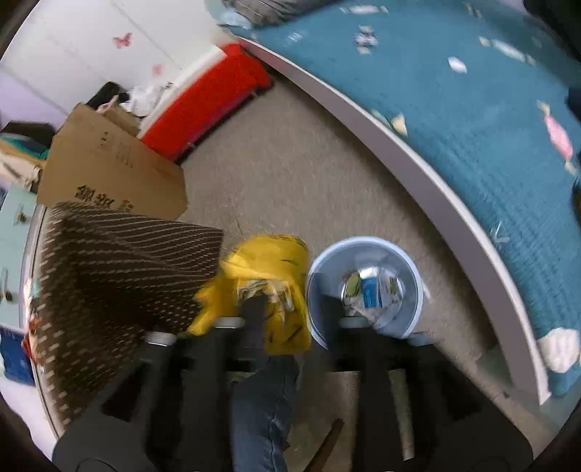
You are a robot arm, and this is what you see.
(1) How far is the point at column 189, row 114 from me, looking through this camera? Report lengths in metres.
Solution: About 1.052 metres.
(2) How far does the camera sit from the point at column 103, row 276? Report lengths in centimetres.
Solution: About 17.6 centimetres.
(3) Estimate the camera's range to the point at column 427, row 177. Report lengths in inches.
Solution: About 11.2 inches.
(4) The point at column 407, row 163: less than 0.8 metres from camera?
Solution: Yep.
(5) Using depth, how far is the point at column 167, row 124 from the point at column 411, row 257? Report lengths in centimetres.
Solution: About 131.6 centimetres.
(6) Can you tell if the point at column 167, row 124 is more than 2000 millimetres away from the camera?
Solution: Nope.
